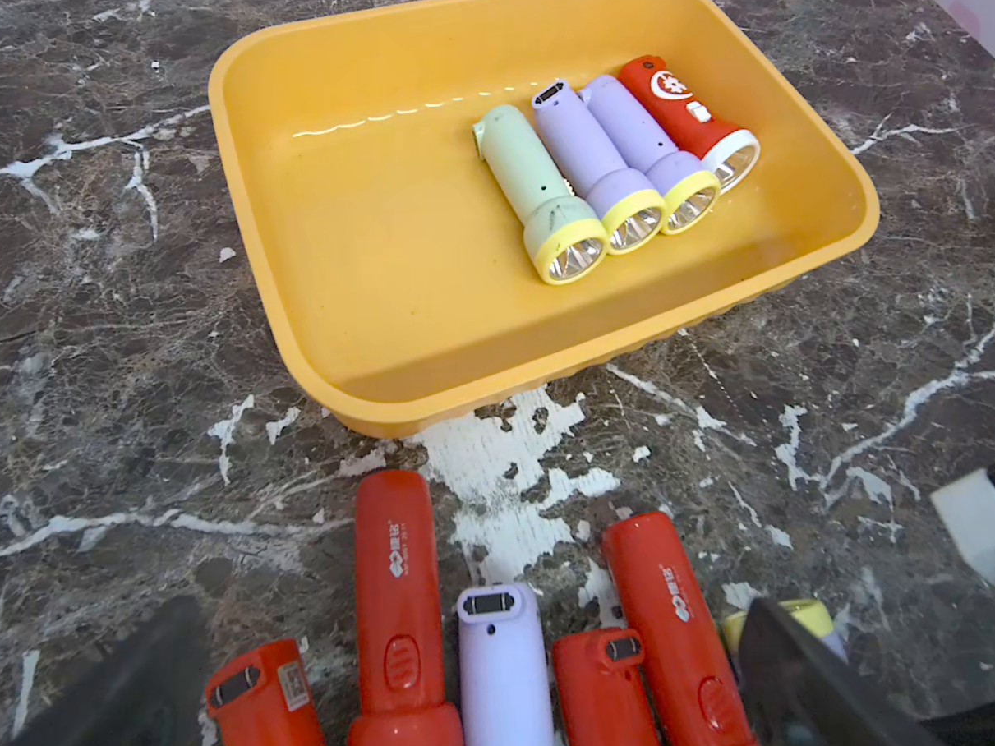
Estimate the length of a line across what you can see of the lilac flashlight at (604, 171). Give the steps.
Physical size ~ 12.0 cm
Edge pixels: (554, 85), (645, 242)
Size in pixels = sqrt((645 - 554)**2 + (242 - 85)**2) = 181 px
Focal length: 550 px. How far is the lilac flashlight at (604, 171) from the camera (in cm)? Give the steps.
Distance = focal length * physical size / size in pixels = 550 * 12.0 / 181 = 36.5 cm
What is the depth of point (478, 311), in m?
0.335
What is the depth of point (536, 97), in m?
0.387
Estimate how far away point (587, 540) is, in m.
0.283
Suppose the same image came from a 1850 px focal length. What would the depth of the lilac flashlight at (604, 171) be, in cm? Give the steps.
Distance = focal length * physical size / size in pixels = 1850 * 12.0 / 181 = 122.7 cm
